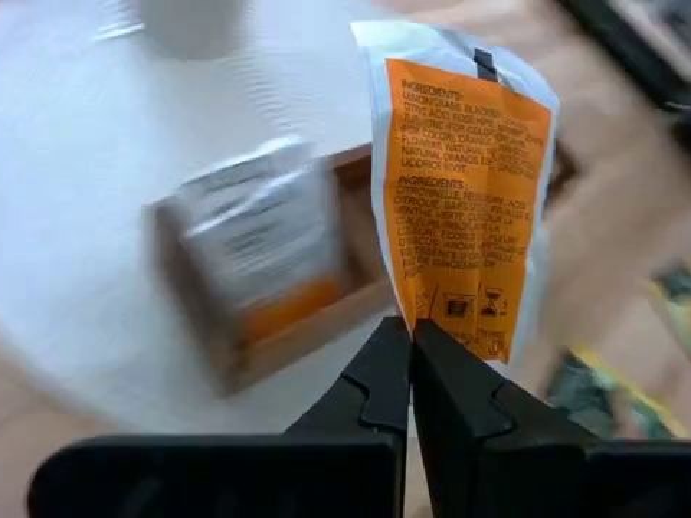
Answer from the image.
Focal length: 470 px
Distance, the surface at (631, 311) to the surface at (95, 207)?
[A] 18.1 cm [B] 35.8 cm
Answer:
B
Estimate how far from the lens the surface at (458, 176) is.
[A] 19.4 cm [B] 10.8 cm
Answer:
B
Which is farther out, the surface at (619, 432) or the surface at (225, 419)?
[A] the surface at (619, 432) [B] the surface at (225, 419)
Answer:
A
Tell me which of the surface at (631, 311) and the surface at (287, 396) sits nearer to the lens.
[A] the surface at (287, 396) [B] the surface at (631, 311)
Answer:
A
What's the z-distance of the surface at (95, 207) from the camera?
[A] 36.1 cm [B] 54.0 cm [C] 80.8 cm [D] 24.2 cm
Answer:
D
Compute the depth of the surface at (121, 202) in camera coordinates.
[A] 177.1 cm [B] 24.7 cm [C] 47.6 cm [D] 91.8 cm
Answer:
B
what is distance between the surface at (287, 396) and the surface at (619, 432)
[A] 11.0 cm [B] 36.7 cm [C] 6.0 cm [D] 20.1 cm
Answer:
D
